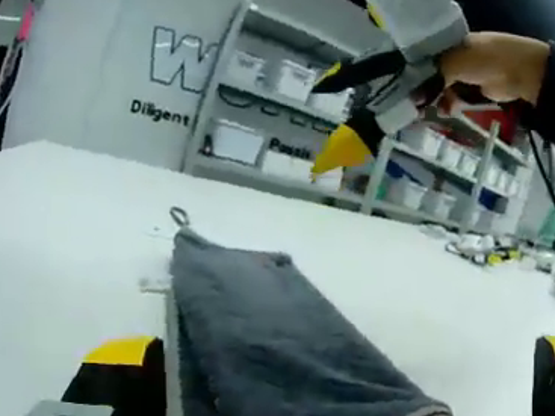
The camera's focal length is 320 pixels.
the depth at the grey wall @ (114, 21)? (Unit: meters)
About 2.07 m.
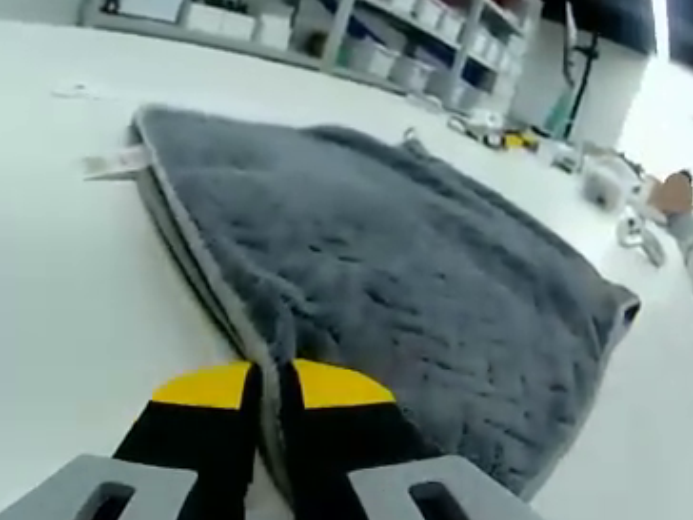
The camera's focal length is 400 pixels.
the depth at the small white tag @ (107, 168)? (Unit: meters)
About 0.20 m.
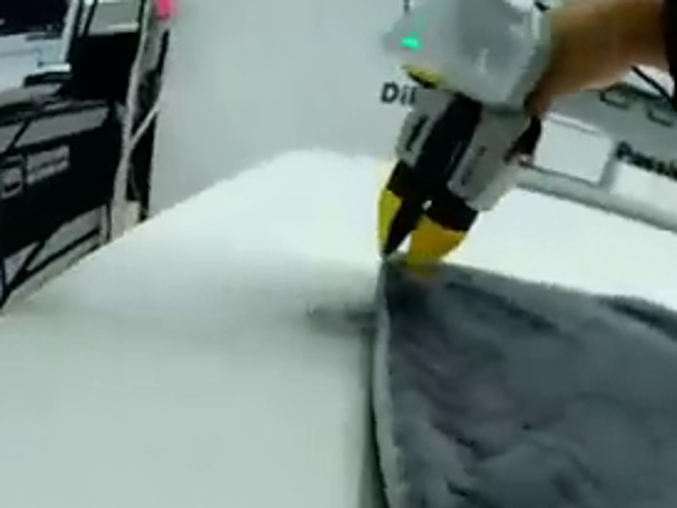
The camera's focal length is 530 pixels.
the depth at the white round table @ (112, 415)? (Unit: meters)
About 0.19 m.
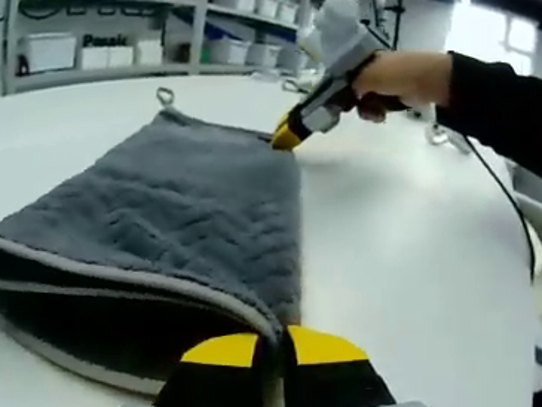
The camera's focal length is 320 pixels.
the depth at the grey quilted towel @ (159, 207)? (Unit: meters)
About 0.18 m.
